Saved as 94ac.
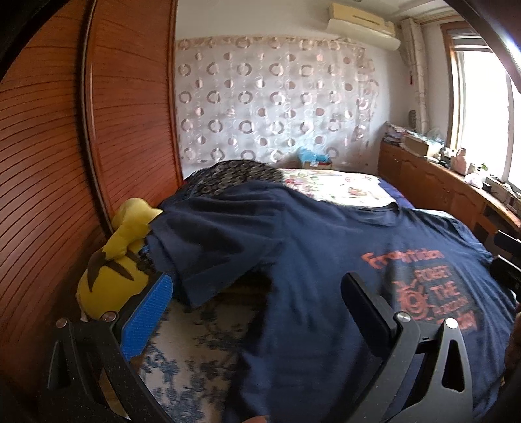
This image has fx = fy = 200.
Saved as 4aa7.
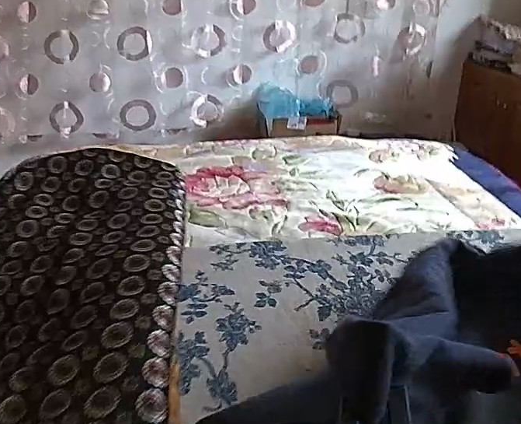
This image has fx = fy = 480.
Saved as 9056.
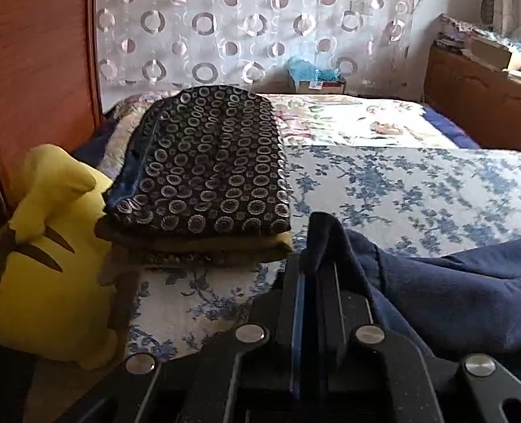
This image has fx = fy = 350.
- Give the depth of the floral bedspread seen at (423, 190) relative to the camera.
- ~16.8 in
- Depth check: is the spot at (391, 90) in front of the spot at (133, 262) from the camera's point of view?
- No
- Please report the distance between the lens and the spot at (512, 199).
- ~16.1 in
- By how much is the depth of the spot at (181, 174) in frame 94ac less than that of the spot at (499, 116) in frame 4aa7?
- 24.3 in
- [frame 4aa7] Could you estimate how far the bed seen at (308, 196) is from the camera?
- ~41.3 in
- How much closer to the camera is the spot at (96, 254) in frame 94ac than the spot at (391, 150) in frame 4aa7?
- 41.0 in
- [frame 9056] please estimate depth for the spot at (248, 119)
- ~16.8 in
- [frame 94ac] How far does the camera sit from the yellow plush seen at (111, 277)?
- ~12.4 in
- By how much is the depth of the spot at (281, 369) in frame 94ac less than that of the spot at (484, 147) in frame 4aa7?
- 71.3 in
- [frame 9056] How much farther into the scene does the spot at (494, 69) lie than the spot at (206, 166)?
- ~43.5 in
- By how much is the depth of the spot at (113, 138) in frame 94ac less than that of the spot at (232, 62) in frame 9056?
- 55.2 in
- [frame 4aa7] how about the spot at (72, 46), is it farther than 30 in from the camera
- Yes
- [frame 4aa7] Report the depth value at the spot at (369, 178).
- ~45.5 in
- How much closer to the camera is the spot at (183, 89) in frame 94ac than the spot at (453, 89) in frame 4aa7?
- 19.3 in
